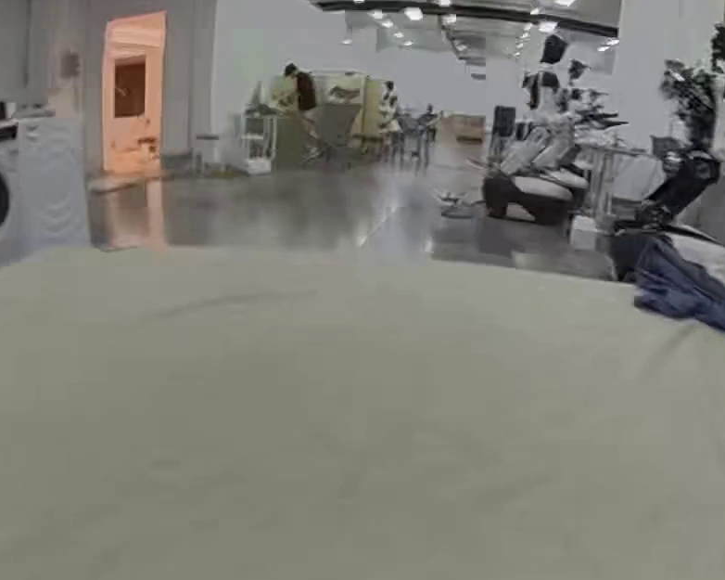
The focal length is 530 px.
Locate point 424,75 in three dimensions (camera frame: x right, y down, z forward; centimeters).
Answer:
(73.9, -304.0, 711.7)

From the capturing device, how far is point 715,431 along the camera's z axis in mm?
503

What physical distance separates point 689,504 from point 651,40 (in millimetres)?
6377

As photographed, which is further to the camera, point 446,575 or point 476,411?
point 476,411

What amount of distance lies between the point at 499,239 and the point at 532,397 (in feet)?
10.106

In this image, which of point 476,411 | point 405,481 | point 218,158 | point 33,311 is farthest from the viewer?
point 218,158

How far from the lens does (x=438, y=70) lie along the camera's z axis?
707.4 centimetres

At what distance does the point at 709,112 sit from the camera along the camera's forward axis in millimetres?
2182

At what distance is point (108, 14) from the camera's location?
6.595m

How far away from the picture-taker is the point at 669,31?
16.344ft

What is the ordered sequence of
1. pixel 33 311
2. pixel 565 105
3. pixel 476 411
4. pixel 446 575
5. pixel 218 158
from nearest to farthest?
pixel 446 575 < pixel 476 411 < pixel 33 311 < pixel 565 105 < pixel 218 158

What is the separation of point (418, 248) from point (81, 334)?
8.749ft

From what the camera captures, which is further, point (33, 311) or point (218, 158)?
point (218, 158)

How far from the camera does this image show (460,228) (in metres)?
3.842

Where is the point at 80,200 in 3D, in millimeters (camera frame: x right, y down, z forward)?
(-1733, -591, 2983)

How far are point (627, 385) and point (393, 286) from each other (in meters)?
0.468

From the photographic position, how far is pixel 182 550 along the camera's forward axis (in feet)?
1.166

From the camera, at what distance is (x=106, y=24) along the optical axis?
6.643 metres

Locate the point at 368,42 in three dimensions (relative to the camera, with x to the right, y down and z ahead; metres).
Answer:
(-0.063, -3.750, 7.567)

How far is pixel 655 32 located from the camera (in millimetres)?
5069

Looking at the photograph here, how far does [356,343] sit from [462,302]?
252 mm

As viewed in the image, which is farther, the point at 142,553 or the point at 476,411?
the point at 476,411

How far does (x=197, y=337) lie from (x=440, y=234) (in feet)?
9.935
